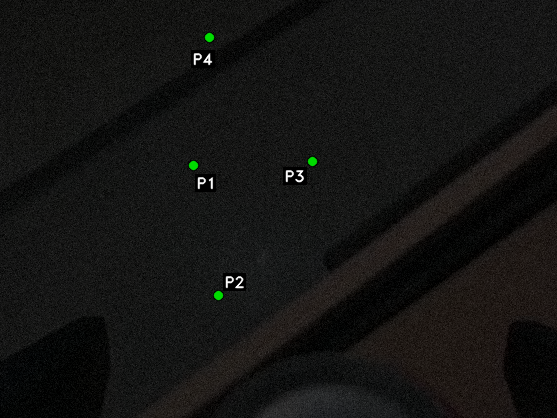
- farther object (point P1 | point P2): Point P1.
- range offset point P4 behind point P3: 0.9 feet.
